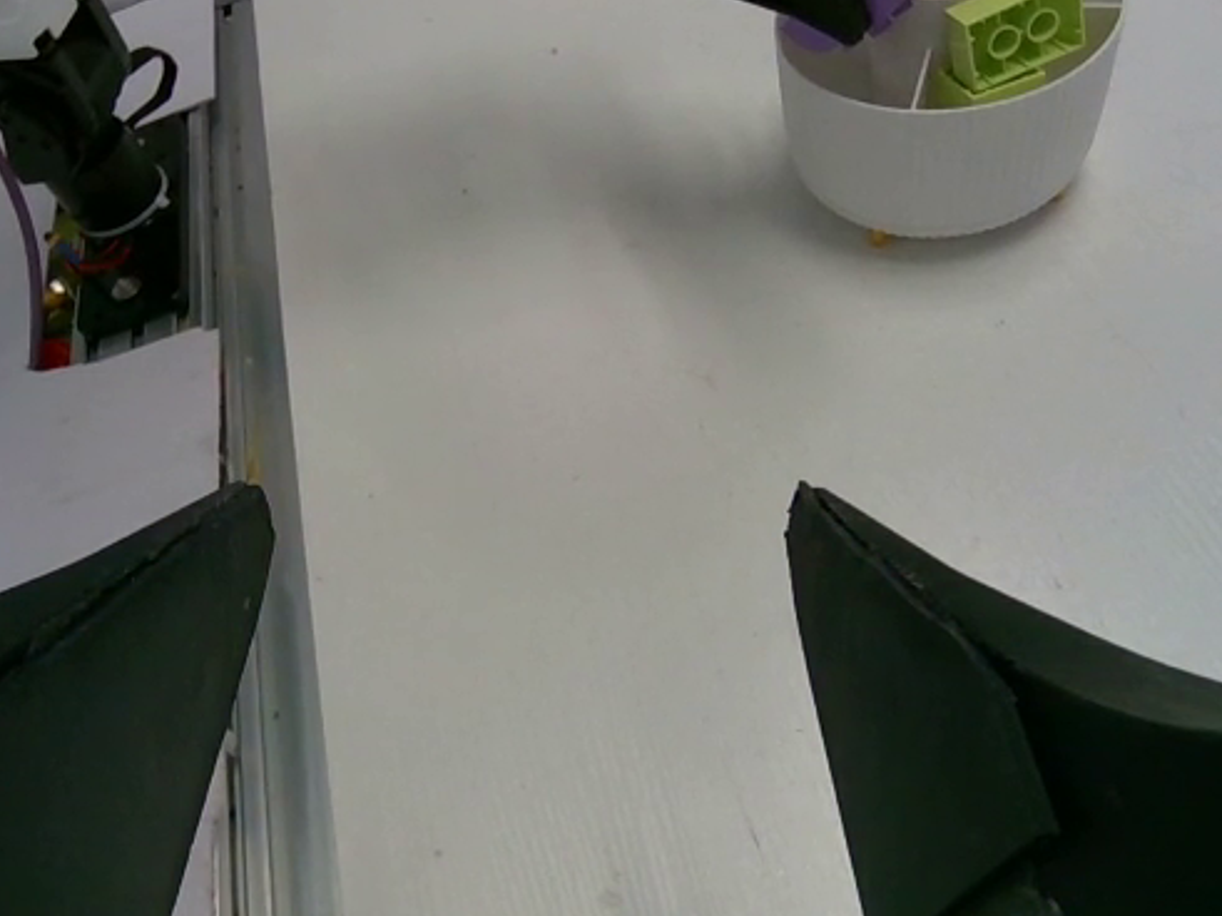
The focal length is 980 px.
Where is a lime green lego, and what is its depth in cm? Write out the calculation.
Location: (1019, 26)
Edge pixels: (948, 54), (1081, 4)
Span in the image = √((1081 − 948)² + (54 − 4)²) = 142 px
Real span ≈ 5.5 cm
Distance from the camera = focal length × real span / span in the image = 980 × 5.5 / 142 = 38.0 cm
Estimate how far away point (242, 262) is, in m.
0.61
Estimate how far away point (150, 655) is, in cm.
10.9
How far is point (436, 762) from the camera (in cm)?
39.0
